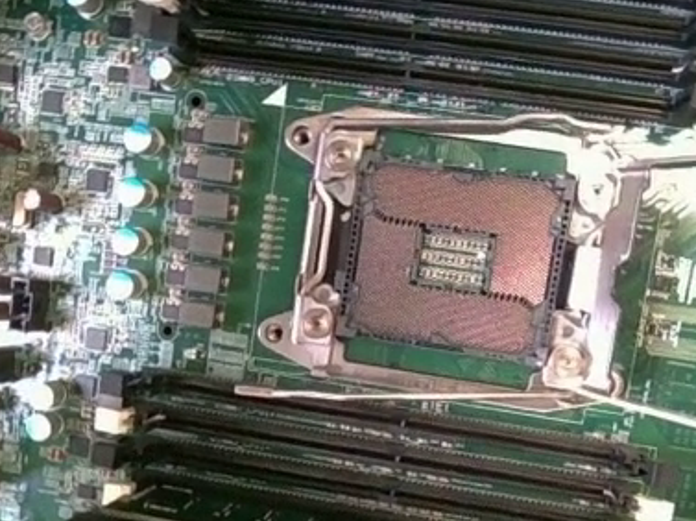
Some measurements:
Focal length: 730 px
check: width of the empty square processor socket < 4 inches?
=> yes
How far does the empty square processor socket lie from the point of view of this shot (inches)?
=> 8.0
